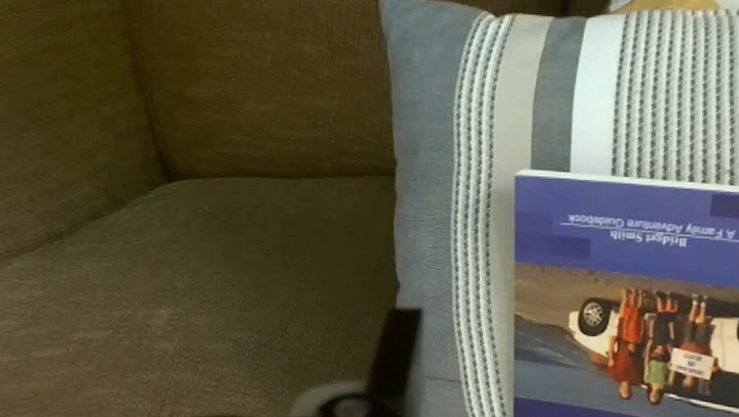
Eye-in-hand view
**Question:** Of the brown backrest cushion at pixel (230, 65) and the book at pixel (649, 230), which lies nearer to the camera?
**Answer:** The book.

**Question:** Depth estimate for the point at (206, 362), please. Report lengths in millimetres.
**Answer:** ~793 millimetres.

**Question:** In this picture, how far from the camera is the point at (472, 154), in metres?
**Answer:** ~0.461 metres.

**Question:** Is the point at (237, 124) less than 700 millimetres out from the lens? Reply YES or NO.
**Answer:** NO.

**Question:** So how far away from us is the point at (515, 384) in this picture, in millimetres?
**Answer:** ~454 millimetres.

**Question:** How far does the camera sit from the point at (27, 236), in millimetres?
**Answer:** ~975 millimetres.

